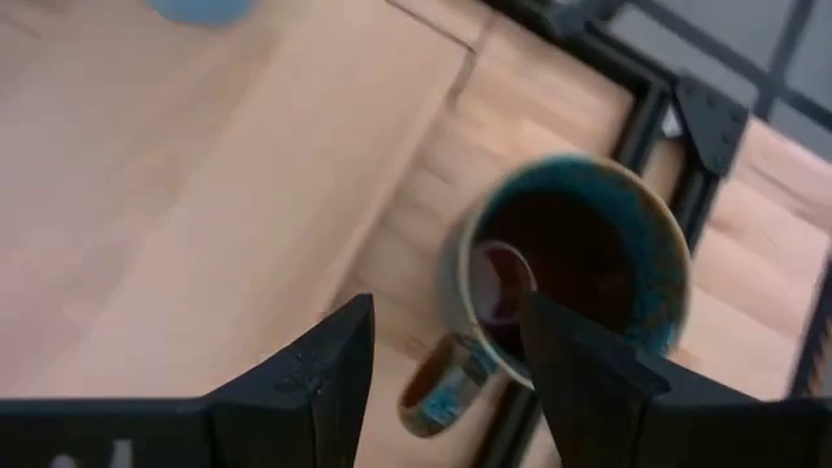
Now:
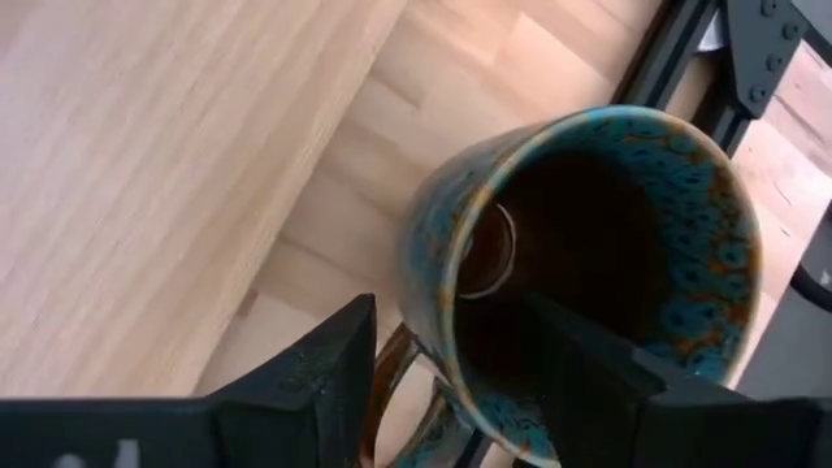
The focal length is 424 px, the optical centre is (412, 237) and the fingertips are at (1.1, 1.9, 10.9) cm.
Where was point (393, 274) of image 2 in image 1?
[434, 300]
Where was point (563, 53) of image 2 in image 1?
[559, 143]
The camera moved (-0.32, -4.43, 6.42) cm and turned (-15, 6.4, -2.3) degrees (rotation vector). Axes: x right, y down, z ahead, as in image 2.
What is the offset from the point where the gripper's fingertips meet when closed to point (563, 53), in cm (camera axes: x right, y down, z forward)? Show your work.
Match in image 1: (559, 143)
Lens distortion: small
Without the rotation = (559, 143) rotated by (15, -6.4, 2.3) degrees = (525, 28)
Parallax in x = 525 - 563 = -38 px
Pixels from centre = 525 - 412 = 113 px
Depth = (focal length * move right - pixels from centre * move ahead) / parallax = (424 * (-0.32) - 113 * 6.42) / (-38) = (-135.68 - 725.46) / (-38) = -861.14 / (-38) = 22.7 cm
Right of the camera ~ 8.2 cm
Down from the camera ~ -10.0 cm
Offset = (right, down, depth) - fingertips = (8.2, -10.0, 22.7) - (1.1, 1.9, 10.9) = (7.1, -11.9, 11.8) cm
Between the fingers? no
